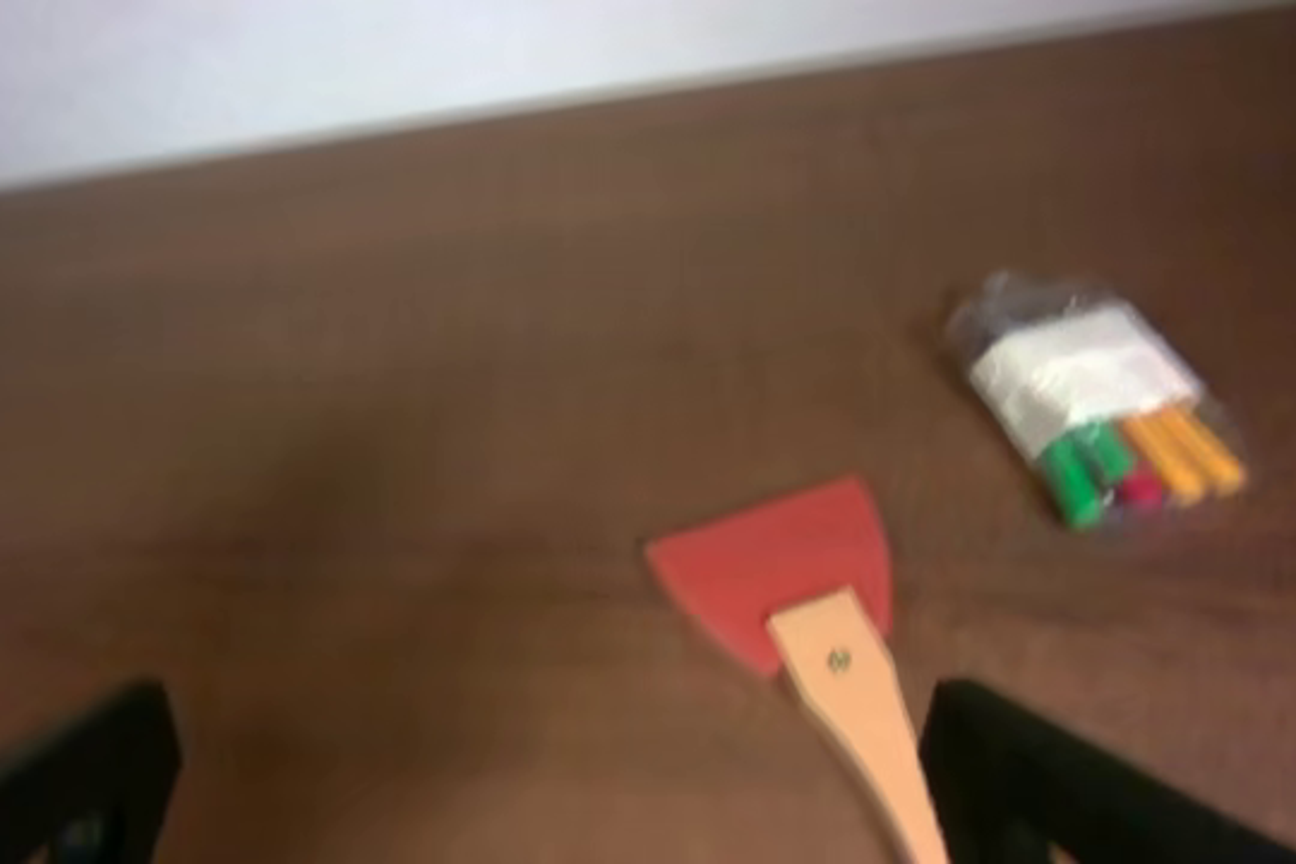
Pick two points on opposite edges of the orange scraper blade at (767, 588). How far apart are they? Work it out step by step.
Actual size: about 8.2 cm
Edges: (691, 614), (887, 549)
Size in pixels = sqrt((887 - 691)^2 + (614 - 549)^2) = 206 px
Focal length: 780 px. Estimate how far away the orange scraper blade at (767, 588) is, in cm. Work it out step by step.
Depth = focal length * actual size / size in pixels = 780 * 8.2 / 206 = 31.0 cm
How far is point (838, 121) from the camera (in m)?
0.504
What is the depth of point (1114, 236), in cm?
39.9
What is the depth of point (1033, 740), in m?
0.073
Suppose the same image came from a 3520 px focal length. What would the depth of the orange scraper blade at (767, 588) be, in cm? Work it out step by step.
Depth = focal length * actual size / size in pixels = 3520 * 8.2 / 206 = 140.1 cm
